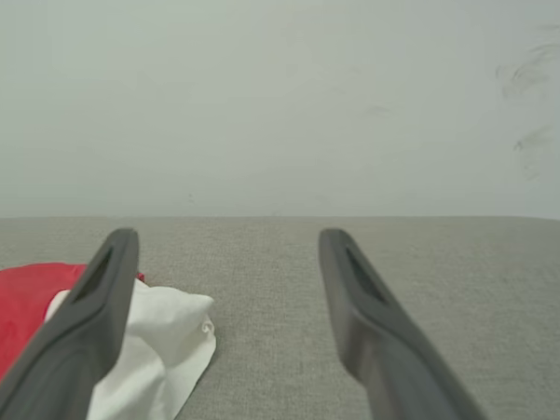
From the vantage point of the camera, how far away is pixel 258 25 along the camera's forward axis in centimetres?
58.5

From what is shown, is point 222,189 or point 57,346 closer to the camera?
point 57,346

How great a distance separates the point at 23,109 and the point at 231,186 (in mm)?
327

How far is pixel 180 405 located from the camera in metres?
0.25

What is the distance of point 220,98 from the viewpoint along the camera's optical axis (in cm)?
62.2

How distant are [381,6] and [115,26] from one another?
342 mm

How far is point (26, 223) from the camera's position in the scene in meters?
0.48

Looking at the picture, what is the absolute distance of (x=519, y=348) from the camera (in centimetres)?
30.3

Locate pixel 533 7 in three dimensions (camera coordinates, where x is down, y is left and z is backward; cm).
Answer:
(-24.5, -30.5, -58.1)

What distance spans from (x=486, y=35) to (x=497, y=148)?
15.1 centimetres

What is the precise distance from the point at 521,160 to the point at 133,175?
55.0cm

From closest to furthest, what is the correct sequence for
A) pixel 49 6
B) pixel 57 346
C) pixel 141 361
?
pixel 57 346
pixel 141 361
pixel 49 6

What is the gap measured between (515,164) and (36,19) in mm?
684

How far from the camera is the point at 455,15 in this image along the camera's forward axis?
58.3 centimetres

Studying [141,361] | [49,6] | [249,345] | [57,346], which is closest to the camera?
[57,346]

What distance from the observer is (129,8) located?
0.57 m

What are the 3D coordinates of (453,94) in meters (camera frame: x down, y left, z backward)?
(-0.152, -0.224, -0.623)

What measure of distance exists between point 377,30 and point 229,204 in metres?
0.31

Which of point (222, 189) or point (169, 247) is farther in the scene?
point (222, 189)

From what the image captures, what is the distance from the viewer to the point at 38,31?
583 millimetres

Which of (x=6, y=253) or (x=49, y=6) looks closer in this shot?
(x=6, y=253)

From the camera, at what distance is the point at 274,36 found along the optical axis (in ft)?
1.94

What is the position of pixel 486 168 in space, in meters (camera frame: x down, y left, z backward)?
(-0.059, -0.285, -0.665)
